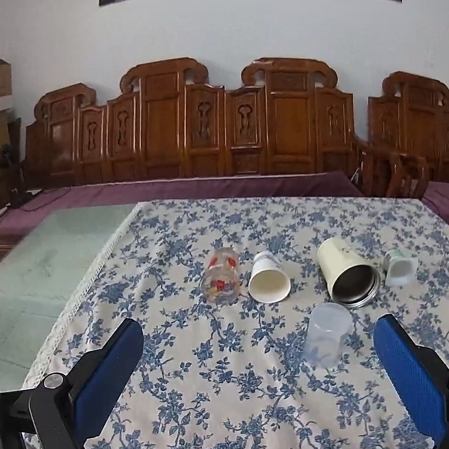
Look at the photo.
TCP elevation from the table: 250mm
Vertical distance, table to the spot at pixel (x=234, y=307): 0mm
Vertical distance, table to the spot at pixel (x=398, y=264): 47mm
